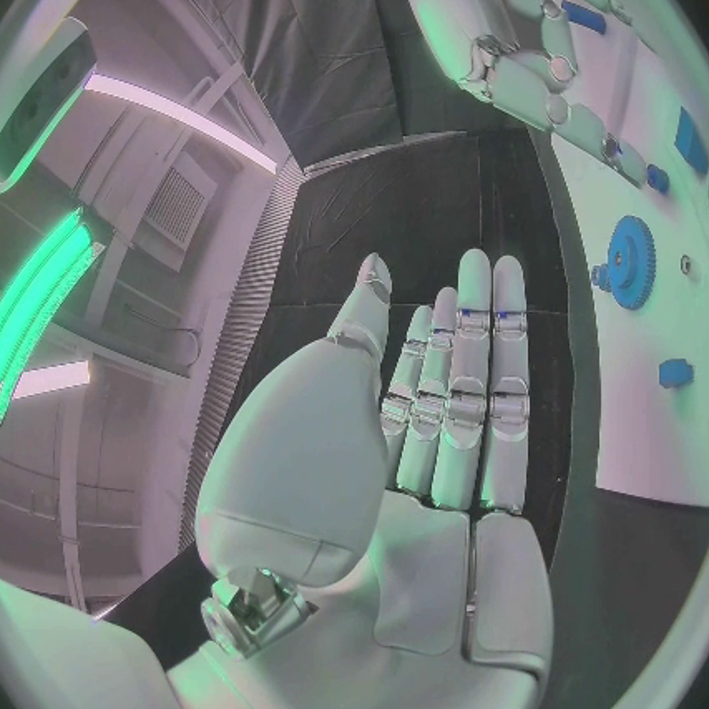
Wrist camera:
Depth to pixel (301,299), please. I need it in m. about 1.026 meters
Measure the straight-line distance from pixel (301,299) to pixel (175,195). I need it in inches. about 66.5 inches
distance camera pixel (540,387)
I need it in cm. about 51.0 centimeters
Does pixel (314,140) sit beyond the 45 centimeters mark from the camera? yes
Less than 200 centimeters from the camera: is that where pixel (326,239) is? yes
